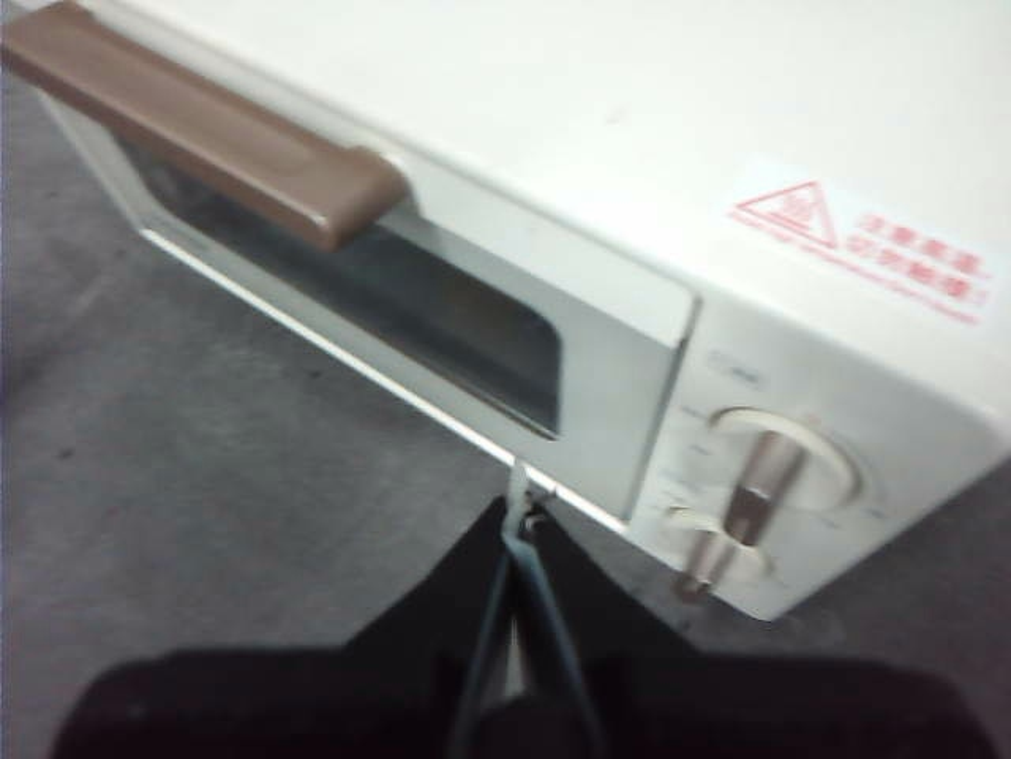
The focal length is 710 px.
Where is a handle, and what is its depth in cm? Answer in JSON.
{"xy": [324, 190], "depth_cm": 17.1}
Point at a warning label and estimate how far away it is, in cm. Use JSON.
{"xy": [928, 268], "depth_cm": 14.0}
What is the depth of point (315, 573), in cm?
31.3
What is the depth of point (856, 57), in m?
0.173
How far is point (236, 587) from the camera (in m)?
0.311
